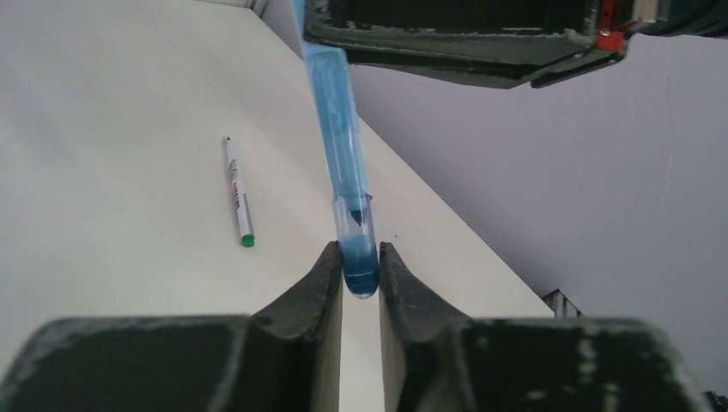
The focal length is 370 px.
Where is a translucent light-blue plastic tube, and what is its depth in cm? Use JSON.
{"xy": [336, 129], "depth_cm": 11.7}
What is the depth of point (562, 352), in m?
0.033
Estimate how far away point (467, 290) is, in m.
0.458
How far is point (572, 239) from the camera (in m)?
0.568
